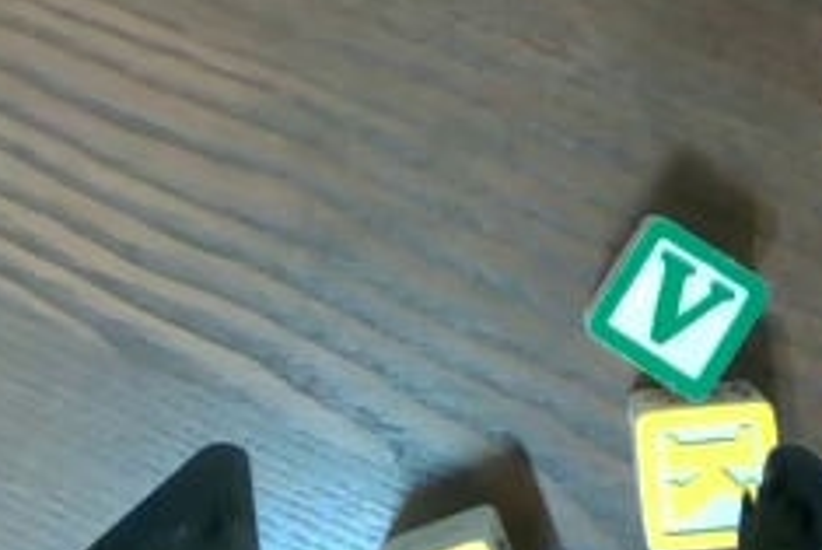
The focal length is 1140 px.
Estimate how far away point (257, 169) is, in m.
0.287
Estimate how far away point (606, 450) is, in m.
0.276
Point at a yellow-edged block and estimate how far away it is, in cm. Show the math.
Position in the image: (704, 443)
Edges: (701, 403), (713, 546)
Span in pixels = sqrt((713 - 701)^2 + (546 - 403)^2) = 144 px
Real span: about 3.1 cm
Distance = focal length * real span / span in pixels = 1140 * 3.1 / 144 = 24.5 cm
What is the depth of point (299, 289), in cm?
28.3
